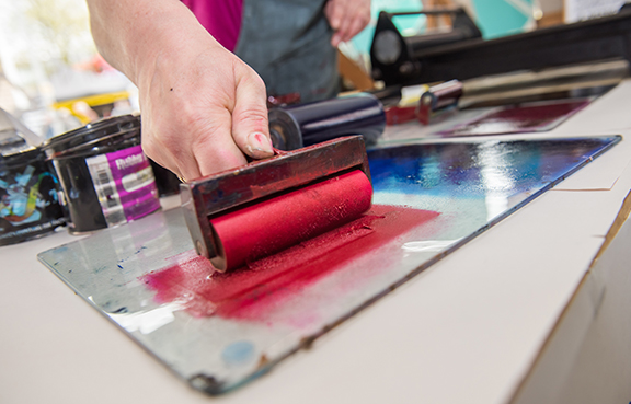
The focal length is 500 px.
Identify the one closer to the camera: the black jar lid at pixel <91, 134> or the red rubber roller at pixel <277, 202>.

the red rubber roller

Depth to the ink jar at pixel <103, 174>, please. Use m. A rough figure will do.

0.41 metres

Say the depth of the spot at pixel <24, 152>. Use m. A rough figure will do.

0.42 metres

